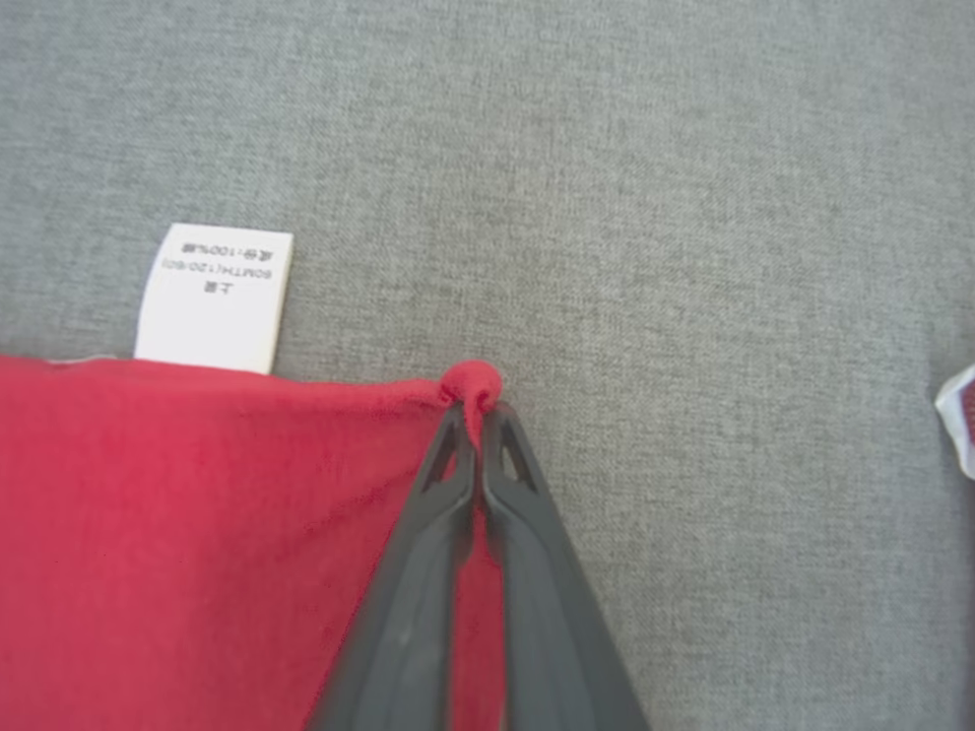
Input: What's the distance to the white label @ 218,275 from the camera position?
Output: 11 centimetres.
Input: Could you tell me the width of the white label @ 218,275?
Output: 3 centimetres.
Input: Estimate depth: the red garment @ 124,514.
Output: 10 centimetres.
